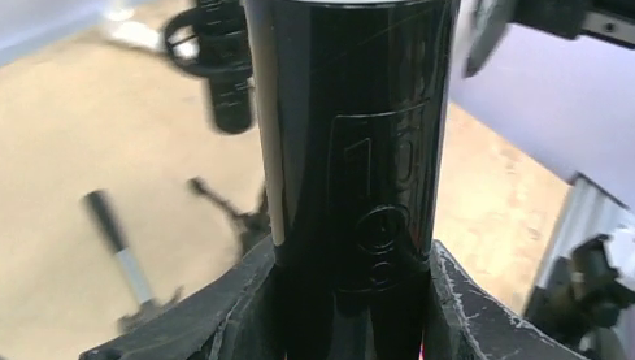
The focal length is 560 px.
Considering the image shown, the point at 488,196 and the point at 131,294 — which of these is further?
the point at 488,196

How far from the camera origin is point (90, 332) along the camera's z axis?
0.564 metres

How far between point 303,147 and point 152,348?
0.035 metres

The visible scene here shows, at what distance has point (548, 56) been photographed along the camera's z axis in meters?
0.814

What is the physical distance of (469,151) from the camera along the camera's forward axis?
0.873 metres

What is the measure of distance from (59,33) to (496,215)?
657 mm

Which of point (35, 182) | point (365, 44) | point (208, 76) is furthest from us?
point (35, 182)

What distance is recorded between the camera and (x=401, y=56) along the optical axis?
0.252 ft

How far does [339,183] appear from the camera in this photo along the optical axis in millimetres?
89

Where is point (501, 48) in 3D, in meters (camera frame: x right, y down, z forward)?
(0.293, -0.209, 0.851)

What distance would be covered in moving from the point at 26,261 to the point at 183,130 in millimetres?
237

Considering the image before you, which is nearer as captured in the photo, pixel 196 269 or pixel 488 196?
pixel 196 269

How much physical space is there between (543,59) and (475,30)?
2.129ft

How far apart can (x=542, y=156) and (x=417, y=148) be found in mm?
919

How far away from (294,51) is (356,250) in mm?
37

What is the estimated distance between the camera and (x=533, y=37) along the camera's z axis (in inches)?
31.93

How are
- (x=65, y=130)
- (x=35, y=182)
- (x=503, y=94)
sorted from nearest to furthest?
1. (x=35, y=182)
2. (x=65, y=130)
3. (x=503, y=94)

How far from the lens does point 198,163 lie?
71.4 centimetres

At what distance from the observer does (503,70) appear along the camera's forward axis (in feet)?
2.861

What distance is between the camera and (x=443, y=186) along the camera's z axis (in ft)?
2.666

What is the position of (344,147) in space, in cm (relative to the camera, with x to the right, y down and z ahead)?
(0.4, -0.5, 8.5)

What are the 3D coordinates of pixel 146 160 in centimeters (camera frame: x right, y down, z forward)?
(-20.2, -2.4, 69.5)

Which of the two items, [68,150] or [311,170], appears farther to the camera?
[68,150]
